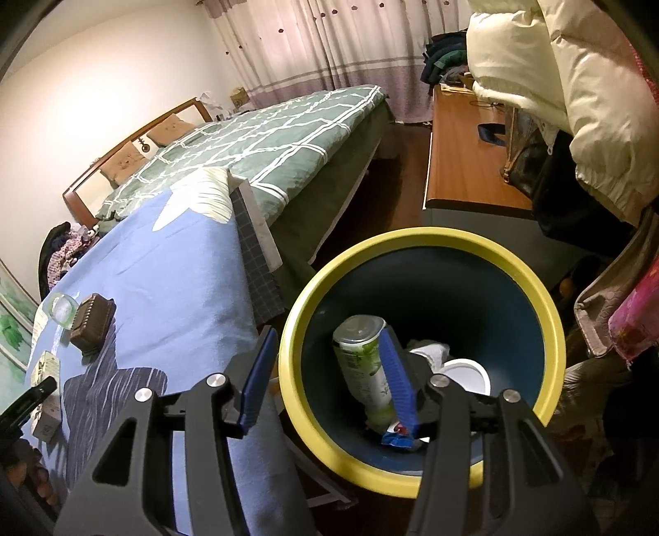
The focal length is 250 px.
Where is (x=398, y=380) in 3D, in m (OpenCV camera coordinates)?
(0.026, 0.040, 0.082)

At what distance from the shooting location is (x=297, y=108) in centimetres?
149.5

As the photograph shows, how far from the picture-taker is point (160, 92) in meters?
1.85

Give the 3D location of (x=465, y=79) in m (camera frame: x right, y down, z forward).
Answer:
(0.879, -1.205, 1.083)

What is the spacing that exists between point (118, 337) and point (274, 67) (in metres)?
3.35

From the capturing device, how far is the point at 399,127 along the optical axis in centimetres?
241.2

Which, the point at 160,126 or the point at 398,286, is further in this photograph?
the point at 160,126

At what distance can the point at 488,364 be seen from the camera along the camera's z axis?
232 mm

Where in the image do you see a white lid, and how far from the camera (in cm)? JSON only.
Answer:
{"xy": [467, 375], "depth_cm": 20.9}

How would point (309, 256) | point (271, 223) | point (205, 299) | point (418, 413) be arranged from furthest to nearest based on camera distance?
1. point (309, 256)
2. point (271, 223)
3. point (205, 299)
4. point (418, 413)

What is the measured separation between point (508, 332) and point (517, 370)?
0.04 meters

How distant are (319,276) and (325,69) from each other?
117.89 inches

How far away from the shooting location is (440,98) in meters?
1.06

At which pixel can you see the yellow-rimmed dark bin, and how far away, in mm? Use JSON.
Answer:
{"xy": [412, 239], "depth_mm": 244}

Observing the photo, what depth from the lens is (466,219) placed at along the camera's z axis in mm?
465

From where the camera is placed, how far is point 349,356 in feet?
0.77

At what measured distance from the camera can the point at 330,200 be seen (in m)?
1.03

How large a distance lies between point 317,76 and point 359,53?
58.1 centimetres

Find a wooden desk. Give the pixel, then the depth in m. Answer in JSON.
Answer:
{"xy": [465, 157], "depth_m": 0.568}

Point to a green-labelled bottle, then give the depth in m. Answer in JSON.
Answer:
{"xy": [362, 363], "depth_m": 0.233}

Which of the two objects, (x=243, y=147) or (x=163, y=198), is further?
(x=243, y=147)

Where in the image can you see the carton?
(47,420)

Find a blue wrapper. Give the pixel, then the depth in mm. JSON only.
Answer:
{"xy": [393, 439], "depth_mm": 251}
